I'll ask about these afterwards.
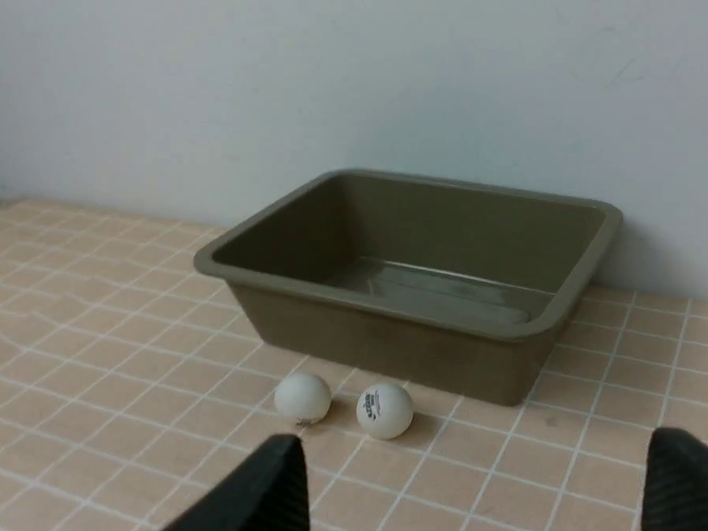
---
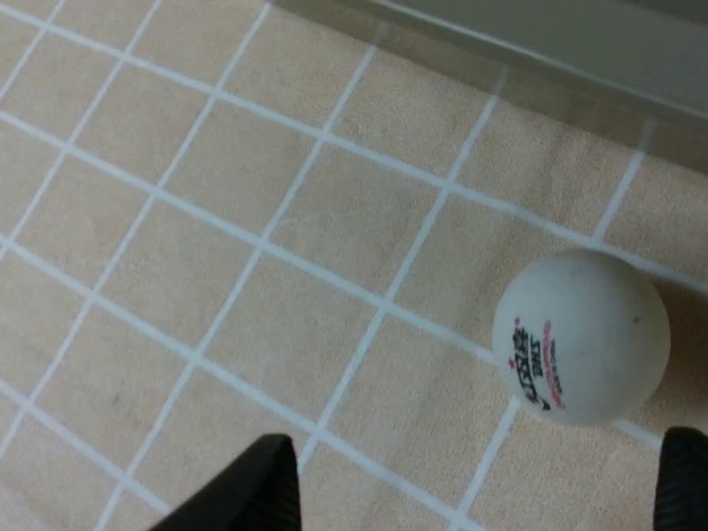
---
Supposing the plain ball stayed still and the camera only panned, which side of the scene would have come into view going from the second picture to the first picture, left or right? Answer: Right.
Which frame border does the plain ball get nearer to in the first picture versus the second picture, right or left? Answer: Left.
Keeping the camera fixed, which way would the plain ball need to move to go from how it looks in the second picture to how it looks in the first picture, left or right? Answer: Left.
